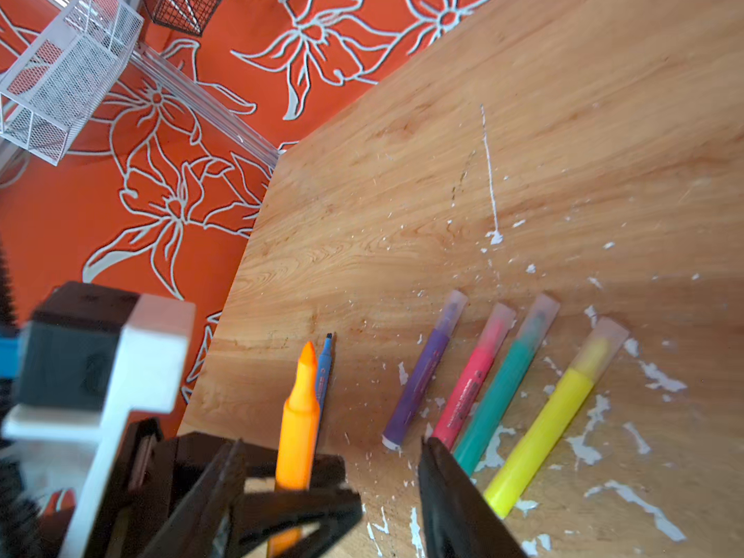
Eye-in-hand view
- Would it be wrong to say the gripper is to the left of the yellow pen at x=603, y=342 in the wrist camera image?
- no
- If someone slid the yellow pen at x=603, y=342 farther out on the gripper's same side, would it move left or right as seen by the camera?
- right
